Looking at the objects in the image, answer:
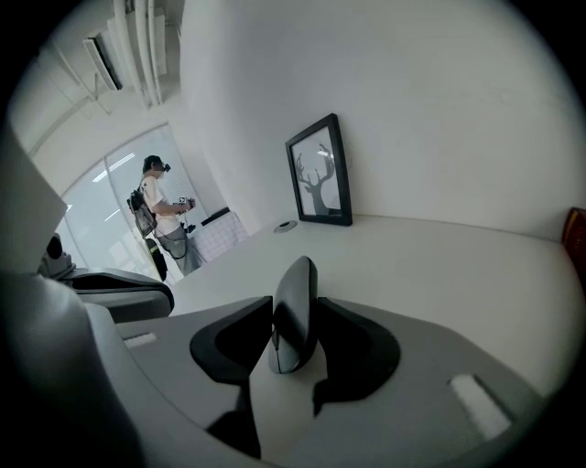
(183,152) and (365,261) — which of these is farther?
(183,152)

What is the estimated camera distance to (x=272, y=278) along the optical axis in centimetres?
20.9

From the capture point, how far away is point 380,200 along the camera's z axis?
222 mm

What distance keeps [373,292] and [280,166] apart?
39.8 centimetres

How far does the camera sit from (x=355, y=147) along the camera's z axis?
20.6 centimetres

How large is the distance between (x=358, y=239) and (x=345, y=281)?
83 mm

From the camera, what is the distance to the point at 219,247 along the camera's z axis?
143.1 centimetres

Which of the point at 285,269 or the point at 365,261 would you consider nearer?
the point at 365,261

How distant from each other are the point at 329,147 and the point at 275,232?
0.236 m

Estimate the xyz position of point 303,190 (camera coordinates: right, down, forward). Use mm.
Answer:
(23, -98, 323)

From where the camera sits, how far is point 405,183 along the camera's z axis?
174 millimetres

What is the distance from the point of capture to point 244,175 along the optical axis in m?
0.690

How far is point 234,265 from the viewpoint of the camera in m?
0.290

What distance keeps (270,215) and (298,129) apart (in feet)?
1.424

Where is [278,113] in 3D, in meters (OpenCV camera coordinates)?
(-0.038, -0.297, 0.286)

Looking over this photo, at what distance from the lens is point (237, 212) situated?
138.7 cm

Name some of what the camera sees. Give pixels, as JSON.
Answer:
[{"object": "person", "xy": [165, 215]}, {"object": "mouse", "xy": [296, 311]}]

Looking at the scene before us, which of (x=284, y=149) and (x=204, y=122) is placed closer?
(x=284, y=149)
